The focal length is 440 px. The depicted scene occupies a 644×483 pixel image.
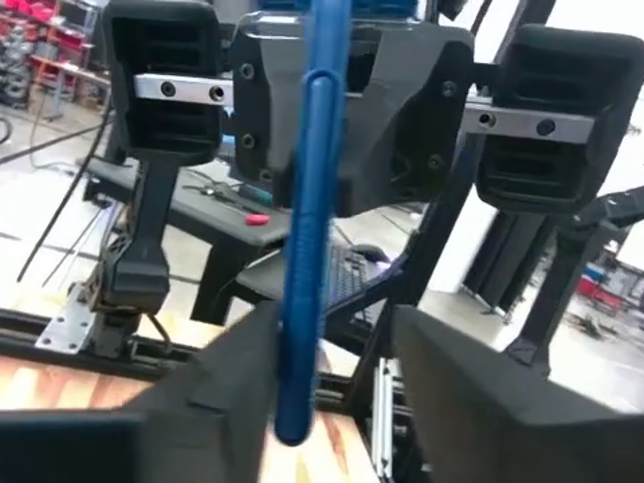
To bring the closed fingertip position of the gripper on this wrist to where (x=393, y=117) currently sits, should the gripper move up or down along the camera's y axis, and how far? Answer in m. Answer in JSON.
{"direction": "up", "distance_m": 0.056}

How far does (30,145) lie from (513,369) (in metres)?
4.55

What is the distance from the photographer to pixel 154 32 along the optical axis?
16.8 cm

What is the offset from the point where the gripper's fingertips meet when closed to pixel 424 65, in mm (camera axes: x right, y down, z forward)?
(28, -75, 28)

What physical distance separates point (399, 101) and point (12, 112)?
16.473 ft

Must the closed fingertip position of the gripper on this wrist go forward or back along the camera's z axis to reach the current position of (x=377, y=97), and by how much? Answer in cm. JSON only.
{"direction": "forward", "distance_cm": 2.2}

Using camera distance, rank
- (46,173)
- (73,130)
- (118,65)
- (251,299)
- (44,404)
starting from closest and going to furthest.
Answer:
1. (118,65)
2. (44,404)
3. (251,299)
4. (46,173)
5. (73,130)

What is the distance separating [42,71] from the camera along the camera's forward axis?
3.90 metres

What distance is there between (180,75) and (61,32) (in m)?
4.65

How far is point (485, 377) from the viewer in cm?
6.9

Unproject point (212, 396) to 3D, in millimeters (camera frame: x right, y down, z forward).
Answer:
(-16, 22, 61)

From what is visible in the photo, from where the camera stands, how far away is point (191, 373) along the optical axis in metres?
0.07

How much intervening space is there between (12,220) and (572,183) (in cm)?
314.0

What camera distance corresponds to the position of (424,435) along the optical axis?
88mm

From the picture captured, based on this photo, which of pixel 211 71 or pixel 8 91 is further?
pixel 8 91

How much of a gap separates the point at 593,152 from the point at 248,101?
12.3 cm

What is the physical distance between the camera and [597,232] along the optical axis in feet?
2.21

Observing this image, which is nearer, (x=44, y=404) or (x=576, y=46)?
(x=576, y=46)

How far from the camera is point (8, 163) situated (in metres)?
3.33

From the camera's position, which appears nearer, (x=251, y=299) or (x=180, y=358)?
(x=180, y=358)

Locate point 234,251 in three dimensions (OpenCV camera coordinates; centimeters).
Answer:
(-16.7, 1.9, 81.0)

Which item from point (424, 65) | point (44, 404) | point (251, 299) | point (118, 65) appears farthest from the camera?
point (251, 299)

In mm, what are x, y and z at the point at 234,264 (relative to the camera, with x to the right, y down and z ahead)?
(-168, 45, 816)

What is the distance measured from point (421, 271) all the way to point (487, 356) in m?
0.54

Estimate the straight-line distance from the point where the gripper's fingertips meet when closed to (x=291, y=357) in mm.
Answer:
17

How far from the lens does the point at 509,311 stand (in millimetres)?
3830

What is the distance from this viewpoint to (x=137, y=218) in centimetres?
49.3
